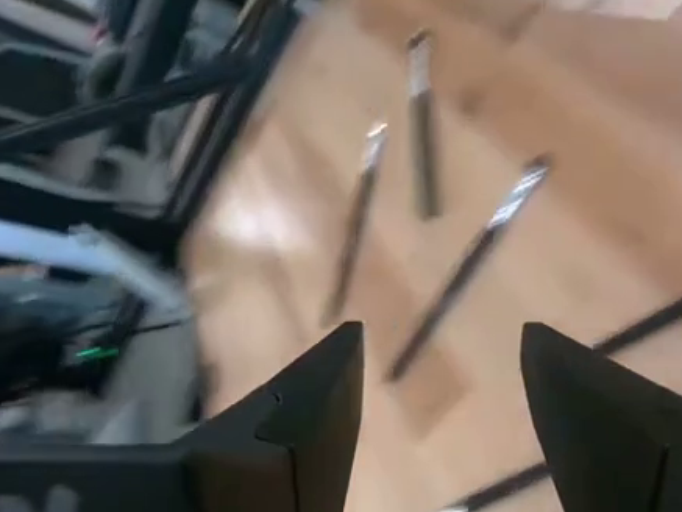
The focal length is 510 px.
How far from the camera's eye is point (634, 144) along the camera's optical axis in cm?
19.1

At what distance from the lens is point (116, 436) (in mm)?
638

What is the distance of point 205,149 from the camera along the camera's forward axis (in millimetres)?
583

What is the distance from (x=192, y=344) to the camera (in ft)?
1.700

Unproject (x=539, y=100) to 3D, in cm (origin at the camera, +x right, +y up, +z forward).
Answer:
(9.6, 7.5, 23.5)

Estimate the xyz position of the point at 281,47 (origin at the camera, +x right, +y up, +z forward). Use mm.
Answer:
(-57, 206, 505)

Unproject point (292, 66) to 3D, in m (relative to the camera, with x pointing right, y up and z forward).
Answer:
(-0.044, 0.178, 0.480)

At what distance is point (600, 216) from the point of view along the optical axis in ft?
0.644

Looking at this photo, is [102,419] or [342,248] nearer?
[342,248]

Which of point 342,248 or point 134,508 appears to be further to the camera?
point 342,248

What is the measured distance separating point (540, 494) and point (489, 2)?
25.5 centimetres

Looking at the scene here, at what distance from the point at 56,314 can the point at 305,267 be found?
46.2cm

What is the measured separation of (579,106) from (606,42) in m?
0.030

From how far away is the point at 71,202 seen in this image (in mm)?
552

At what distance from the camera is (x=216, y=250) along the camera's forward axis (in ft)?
1.724

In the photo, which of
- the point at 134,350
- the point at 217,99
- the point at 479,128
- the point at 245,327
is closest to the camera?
the point at 479,128

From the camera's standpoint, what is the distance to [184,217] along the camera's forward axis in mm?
601

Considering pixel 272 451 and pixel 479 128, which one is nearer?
pixel 272 451

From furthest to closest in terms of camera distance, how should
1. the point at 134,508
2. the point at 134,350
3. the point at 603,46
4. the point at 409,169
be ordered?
the point at 134,350, the point at 409,169, the point at 603,46, the point at 134,508

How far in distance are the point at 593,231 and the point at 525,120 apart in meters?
0.071

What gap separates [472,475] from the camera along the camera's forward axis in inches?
8.66

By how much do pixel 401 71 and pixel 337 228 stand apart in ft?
0.375

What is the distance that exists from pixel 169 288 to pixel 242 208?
0.417ft
